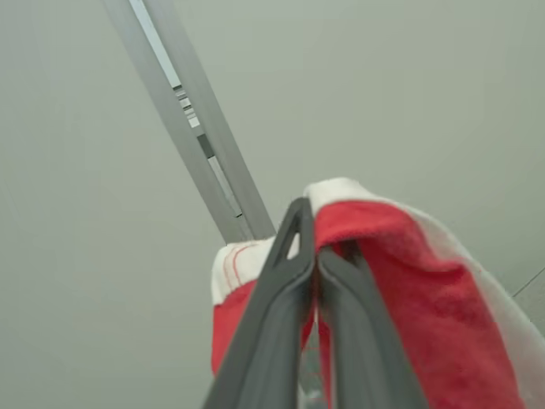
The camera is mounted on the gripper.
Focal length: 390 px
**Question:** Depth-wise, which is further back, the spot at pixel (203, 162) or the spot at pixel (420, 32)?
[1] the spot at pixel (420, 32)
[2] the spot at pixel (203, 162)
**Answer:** [1]

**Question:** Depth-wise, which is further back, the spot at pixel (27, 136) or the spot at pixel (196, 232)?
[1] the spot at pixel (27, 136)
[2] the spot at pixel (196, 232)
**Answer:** [2]

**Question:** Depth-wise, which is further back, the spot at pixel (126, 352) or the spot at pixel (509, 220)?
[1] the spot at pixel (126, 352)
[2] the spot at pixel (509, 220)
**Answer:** [2]

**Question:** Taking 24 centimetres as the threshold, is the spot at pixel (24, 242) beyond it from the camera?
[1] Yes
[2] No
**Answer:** [1]

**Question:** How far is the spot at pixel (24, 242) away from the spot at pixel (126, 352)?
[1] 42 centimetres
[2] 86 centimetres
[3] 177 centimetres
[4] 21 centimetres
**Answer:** [4]

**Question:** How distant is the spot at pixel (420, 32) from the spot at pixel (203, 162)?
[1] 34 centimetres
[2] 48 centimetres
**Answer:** [2]

